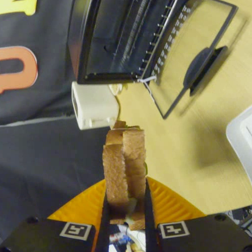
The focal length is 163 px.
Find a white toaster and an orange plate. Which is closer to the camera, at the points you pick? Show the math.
White toaster: pixel (93, 106), depth ~ 54.0 cm
Orange plate: pixel (174, 204), depth ~ 9.1 cm
Depths: 9.1 < 54.0
Answer: orange plate
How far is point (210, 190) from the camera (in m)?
0.257
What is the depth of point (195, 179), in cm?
29.4
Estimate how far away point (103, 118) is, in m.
0.577
